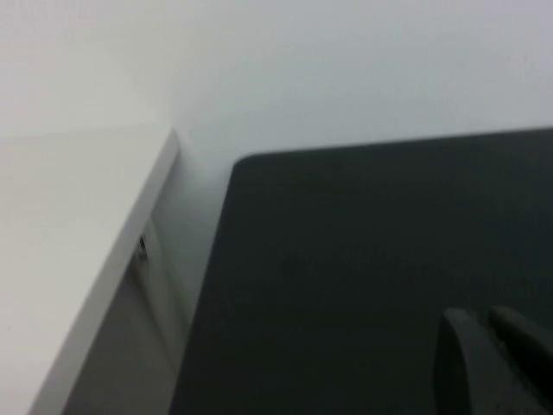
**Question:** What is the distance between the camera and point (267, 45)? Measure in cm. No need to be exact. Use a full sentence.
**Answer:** Point (267, 45) sits 53 centimetres from the camera.

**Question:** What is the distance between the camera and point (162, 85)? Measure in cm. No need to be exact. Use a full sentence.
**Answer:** The estimated depth of point (162, 85) from the camera is 56 centimetres.

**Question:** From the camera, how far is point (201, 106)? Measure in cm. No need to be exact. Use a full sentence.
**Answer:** Point (201, 106) lies at roughly 57 centimetres from the camera.

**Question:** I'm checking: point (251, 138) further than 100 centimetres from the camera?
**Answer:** Nope.

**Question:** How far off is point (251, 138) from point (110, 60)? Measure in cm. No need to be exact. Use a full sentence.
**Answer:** distance from point (110, 60) to point (251, 138) is roughly 17 centimetres

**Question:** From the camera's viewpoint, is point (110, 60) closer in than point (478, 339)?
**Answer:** Nope.

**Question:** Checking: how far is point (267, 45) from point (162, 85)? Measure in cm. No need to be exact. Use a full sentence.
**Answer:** A straight line from point (267, 45) to point (162, 85) would be 12 centimetres long.

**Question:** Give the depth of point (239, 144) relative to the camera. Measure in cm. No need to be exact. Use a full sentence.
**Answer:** In camera coordinates, point (239, 144) has a depth of 59 centimetres.

